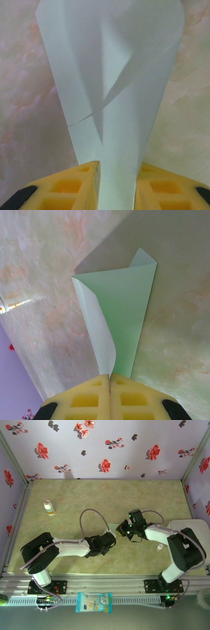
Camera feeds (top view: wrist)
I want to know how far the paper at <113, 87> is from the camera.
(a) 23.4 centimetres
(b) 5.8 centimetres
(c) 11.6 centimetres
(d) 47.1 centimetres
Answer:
c
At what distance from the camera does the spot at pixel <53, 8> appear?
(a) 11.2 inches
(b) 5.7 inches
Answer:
b
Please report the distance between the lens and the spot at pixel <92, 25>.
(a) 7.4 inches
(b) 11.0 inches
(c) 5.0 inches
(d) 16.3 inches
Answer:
c
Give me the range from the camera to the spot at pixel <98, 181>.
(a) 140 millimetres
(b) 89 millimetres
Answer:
b
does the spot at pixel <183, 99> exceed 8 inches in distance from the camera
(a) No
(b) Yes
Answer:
a
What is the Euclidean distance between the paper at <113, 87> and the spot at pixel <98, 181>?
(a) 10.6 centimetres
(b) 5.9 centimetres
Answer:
b
